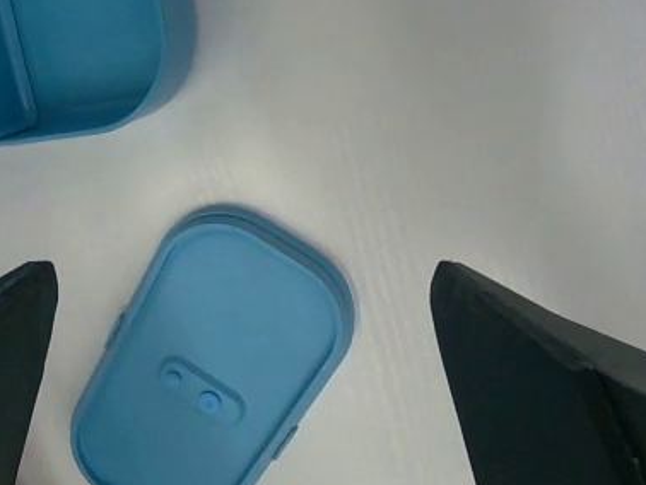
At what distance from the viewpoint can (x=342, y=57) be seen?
0.28 metres

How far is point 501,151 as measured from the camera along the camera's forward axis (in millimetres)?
280

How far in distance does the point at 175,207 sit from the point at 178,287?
0.127 ft

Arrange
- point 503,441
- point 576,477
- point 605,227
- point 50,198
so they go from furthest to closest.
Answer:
point 50,198
point 605,227
point 503,441
point 576,477

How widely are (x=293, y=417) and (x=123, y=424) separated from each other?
3.69 inches

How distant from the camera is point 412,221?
0.30 m

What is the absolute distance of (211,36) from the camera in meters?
0.28

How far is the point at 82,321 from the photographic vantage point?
0.34 m

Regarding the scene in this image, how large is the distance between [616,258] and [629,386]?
21.8cm

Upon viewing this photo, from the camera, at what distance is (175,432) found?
34.7 cm

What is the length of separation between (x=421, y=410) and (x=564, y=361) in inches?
9.39

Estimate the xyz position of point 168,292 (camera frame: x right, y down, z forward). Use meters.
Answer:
(-0.075, 0.024, 0.321)

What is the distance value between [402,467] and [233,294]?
0.12 meters

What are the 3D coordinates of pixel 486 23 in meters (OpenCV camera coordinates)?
(0.064, -0.087, 0.265)

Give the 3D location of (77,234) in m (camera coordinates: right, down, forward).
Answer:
(-0.124, -0.004, 0.328)

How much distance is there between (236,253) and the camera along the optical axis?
1.011 feet

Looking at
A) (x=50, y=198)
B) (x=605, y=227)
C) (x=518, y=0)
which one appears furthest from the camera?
(x=50, y=198)

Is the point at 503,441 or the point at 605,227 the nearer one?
the point at 503,441

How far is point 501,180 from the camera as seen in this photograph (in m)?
0.28

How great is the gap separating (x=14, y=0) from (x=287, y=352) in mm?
209

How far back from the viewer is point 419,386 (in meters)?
0.32

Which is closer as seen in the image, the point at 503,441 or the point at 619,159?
the point at 503,441

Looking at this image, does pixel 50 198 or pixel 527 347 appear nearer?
pixel 527 347
